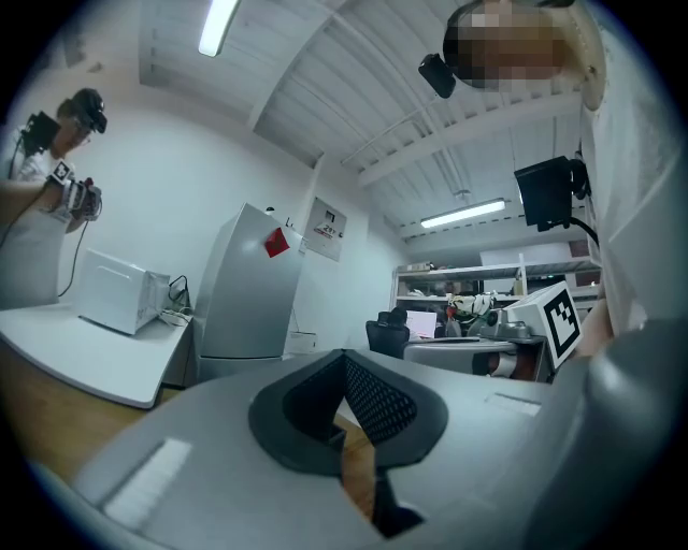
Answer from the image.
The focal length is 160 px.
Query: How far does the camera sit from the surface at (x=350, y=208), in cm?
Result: about 201.7 centimeters
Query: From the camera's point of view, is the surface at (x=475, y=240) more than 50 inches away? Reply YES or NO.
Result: YES
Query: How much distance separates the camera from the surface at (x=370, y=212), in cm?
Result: about 264.0 centimeters
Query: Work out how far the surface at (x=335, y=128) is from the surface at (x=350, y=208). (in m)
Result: about 0.993 meters
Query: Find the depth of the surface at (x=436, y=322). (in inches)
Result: about 79.9 inches
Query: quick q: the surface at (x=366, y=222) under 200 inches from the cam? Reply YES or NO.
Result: YES
